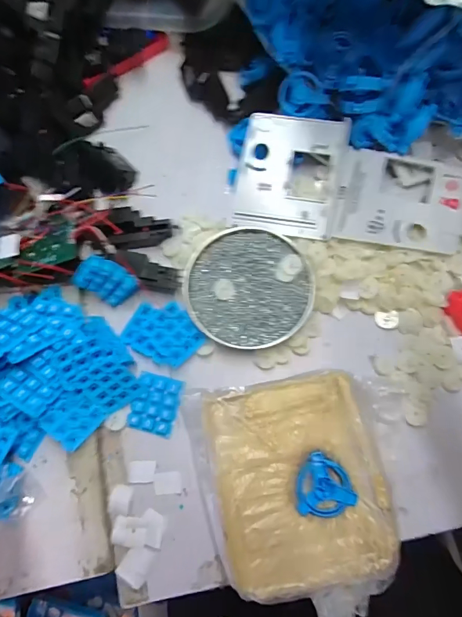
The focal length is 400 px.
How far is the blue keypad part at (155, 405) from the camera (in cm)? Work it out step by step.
Edges: (163, 375), (147, 432)
Real span ≈ 6.2 cm
Span in pixels = √((163 - 147)² + (432 - 375)²) = 59 px
Depth = focal length · real span / span in pixels = 400 · 6.2 / 59 = 42.0 cm
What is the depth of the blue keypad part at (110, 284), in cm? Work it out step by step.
Edges: (78, 265), (132, 295)
Real span ≈ 6.6 cm
Span in pixels = √((132 - 78)² + (295 - 265)²) = 62 px
Depth = focal length · real span / span in pixels = 400 · 6.6 / 62 = 42.6 cm
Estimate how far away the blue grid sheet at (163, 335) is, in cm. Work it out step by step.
Edges: (137, 308), (190, 358)
Real span ≈ 7.9 cm
Span in pixels = √((190 - 137)² + (358 - 308)²) = 73 px
Depth = focal length · real span / span in pixels = 400 · 7.9 / 73 = 43.3 cm
